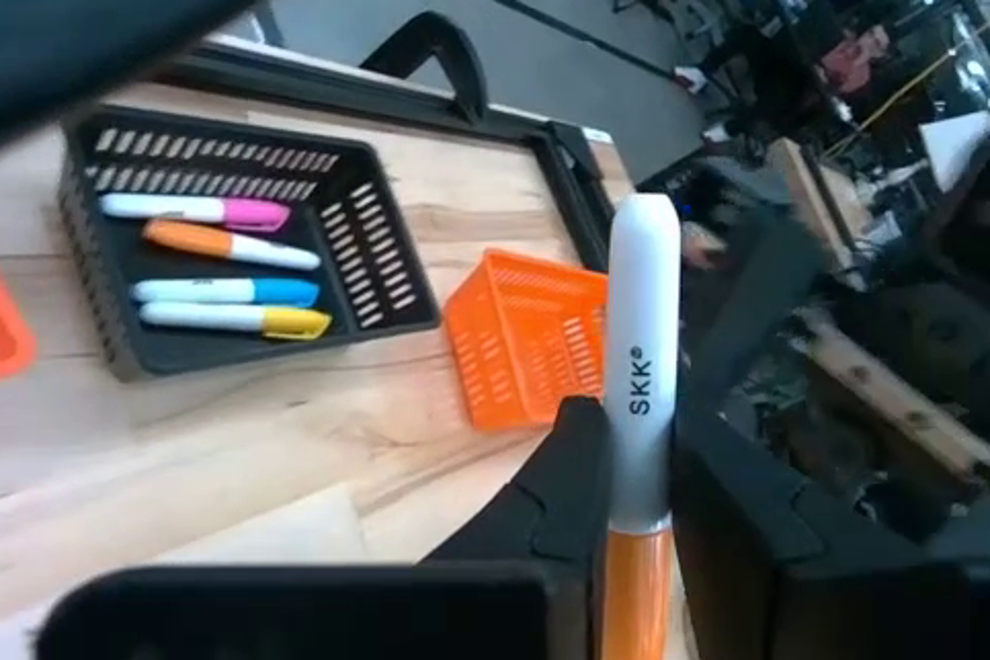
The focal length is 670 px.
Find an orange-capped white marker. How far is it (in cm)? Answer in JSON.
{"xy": [638, 355], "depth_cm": 9.8}
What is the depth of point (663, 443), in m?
0.098
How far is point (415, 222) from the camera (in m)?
0.458
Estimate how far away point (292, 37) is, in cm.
171.1
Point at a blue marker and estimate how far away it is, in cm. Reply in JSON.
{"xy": [281, 292], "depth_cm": 33.5}
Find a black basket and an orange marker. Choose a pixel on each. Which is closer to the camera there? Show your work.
Black basket: at (136, 150), depth ≈ 28.1 cm
Orange marker: at (203, 240), depth ≈ 31.3 cm
Comparison: 28.1 < 31.3
Closer: black basket
